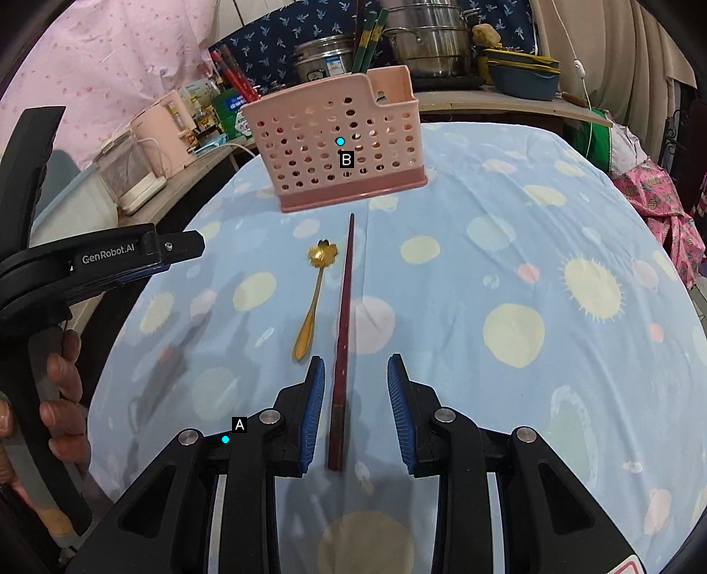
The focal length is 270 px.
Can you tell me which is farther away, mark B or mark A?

mark B

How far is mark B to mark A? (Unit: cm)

28.6 centimetres

